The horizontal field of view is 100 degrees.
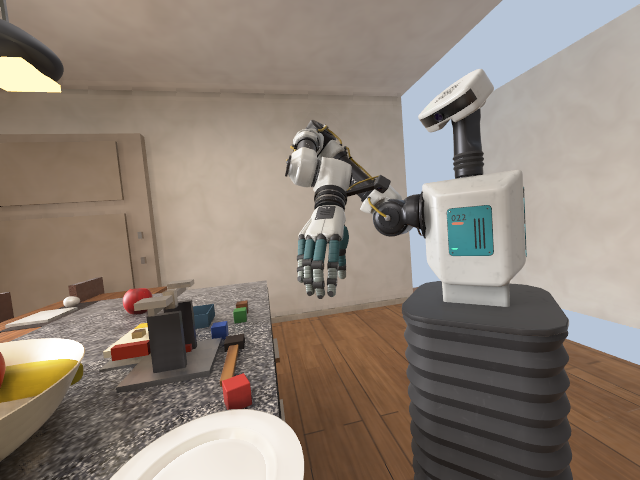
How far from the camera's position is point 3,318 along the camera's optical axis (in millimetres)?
2360

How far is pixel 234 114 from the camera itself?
3480mm

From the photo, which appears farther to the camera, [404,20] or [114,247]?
[114,247]

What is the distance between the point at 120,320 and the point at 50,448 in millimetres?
884

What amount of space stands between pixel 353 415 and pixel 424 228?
1.673 meters

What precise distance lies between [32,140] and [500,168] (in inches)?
236.09

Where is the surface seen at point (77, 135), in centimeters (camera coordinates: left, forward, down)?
(274.9, 302.0, -118.5)

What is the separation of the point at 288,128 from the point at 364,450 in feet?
11.532

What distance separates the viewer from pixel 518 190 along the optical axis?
55.5cm

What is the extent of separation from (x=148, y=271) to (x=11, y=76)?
89.53 inches

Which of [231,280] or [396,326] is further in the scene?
[231,280]

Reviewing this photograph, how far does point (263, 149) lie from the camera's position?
357.6cm

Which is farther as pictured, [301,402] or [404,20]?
[404,20]

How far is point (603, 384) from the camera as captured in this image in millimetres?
1911

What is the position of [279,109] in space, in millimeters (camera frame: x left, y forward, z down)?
(547, 3600, -1763)

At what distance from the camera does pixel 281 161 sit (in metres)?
3.634

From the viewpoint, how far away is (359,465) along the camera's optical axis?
1433 mm

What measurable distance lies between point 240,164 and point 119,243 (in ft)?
5.608

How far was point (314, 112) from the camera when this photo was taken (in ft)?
12.146

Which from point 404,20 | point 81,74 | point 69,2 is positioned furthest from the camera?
point 81,74

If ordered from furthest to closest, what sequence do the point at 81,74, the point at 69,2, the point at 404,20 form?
the point at 81,74 > the point at 404,20 > the point at 69,2

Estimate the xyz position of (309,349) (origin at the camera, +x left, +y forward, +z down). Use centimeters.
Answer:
(11.1, 281.5, 115.7)

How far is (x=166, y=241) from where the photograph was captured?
3.370 metres
